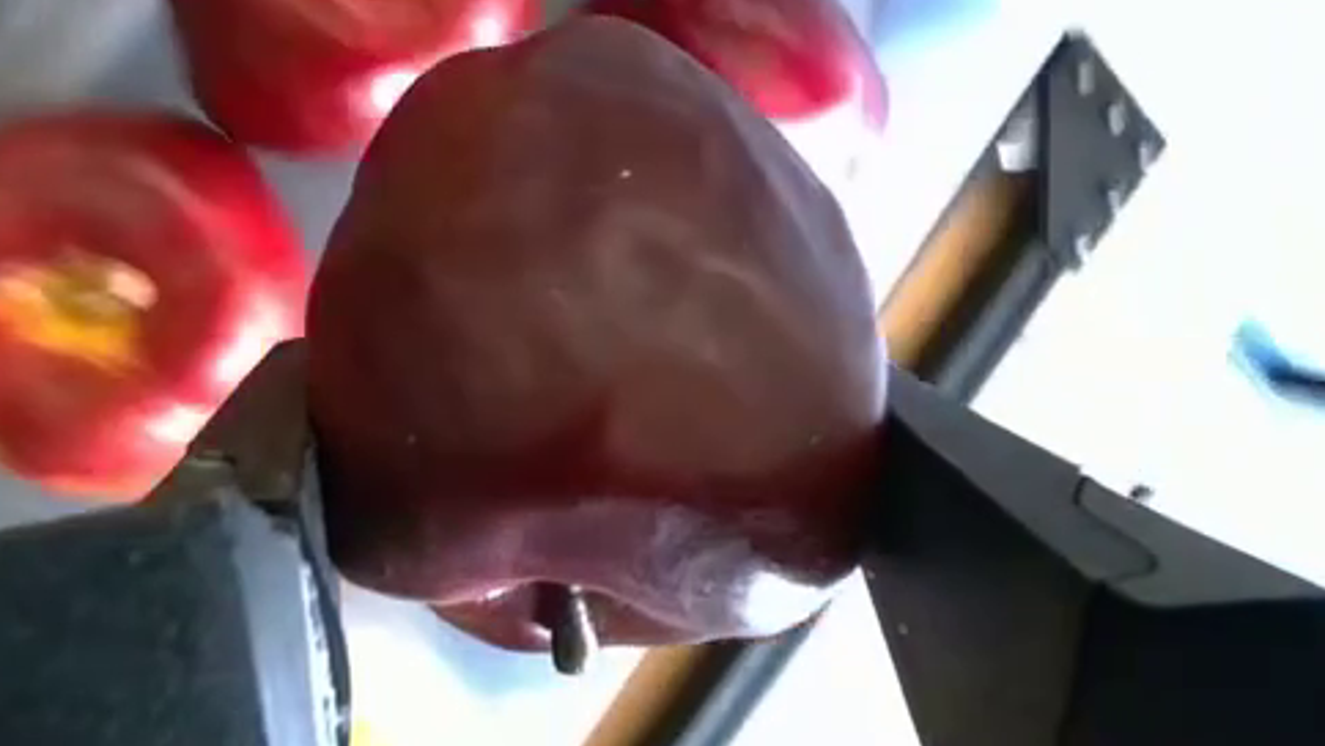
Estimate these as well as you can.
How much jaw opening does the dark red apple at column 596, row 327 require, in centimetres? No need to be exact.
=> 5 cm.
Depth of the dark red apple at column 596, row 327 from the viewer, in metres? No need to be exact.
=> 0.08 m.
